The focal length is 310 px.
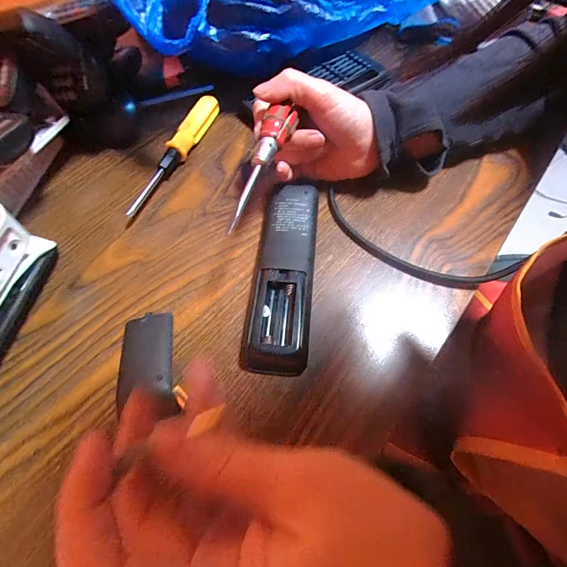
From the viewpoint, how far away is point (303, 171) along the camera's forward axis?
0.864ft

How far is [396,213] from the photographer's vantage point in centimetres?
26.7

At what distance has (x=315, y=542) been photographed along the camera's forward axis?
0.310 ft

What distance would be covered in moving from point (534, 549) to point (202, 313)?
272 mm

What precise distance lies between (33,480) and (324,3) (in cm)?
41.3

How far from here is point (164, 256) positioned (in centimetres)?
25.3

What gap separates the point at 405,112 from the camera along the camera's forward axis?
0.757 ft

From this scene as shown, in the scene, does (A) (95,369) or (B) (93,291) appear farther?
(B) (93,291)

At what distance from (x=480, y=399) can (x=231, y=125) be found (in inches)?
12.98

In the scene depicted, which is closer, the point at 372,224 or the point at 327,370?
the point at 327,370

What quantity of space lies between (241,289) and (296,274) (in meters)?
0.045

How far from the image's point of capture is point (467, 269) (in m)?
0.240

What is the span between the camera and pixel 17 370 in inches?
8.35

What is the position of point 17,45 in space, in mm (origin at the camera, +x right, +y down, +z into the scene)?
(-202, -181, 235)

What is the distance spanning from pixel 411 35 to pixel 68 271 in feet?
1.455

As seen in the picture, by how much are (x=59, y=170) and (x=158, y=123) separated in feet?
0.340

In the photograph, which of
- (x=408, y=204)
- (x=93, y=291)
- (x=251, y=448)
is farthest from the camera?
(x=408, y=204)

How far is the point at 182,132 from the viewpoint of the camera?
0.290 metres

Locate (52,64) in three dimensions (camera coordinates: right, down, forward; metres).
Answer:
(-0.186, -0.177, 0.249)

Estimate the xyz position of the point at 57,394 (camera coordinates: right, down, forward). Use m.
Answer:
(-0.150, 0.073, 0.205)

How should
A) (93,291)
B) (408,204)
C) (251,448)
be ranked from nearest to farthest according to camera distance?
1. (251,448)
2. (93,291)
3. (408,204)

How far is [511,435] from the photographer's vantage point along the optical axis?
0.196m
